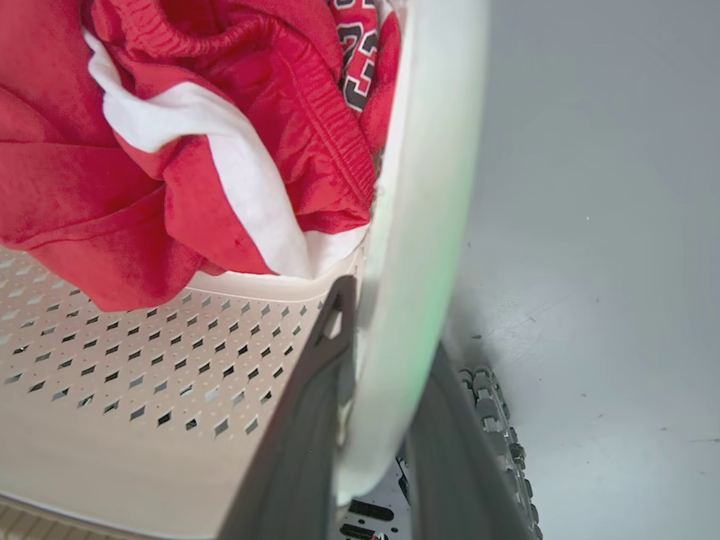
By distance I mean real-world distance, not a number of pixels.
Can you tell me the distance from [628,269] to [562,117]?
0.535 ft

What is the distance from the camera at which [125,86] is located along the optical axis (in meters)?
0.16

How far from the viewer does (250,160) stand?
6.30 inches

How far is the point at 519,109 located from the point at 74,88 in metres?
0.38

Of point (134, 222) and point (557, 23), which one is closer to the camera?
point (134, 222)

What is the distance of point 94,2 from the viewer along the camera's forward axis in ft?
0.51

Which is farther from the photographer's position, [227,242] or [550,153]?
[550,153]

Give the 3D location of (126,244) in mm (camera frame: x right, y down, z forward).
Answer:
(-106, -12, 181)

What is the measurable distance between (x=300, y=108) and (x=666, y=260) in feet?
1.28

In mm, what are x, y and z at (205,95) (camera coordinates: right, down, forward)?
(-60, -68, 153)

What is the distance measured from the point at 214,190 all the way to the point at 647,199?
0.41 metres

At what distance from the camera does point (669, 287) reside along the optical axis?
383 millimetres

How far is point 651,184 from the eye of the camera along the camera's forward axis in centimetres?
38.5

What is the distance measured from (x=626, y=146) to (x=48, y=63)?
45.2cm

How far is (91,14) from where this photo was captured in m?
0.16

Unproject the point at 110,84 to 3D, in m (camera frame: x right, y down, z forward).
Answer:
(-0.099, -0.074, 0.157)

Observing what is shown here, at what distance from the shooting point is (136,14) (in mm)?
150

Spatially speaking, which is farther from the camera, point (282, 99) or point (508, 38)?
point (508, 38)

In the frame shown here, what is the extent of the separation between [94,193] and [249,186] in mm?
69

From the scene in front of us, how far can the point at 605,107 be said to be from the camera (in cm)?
38.1

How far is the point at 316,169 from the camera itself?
7.25 inches
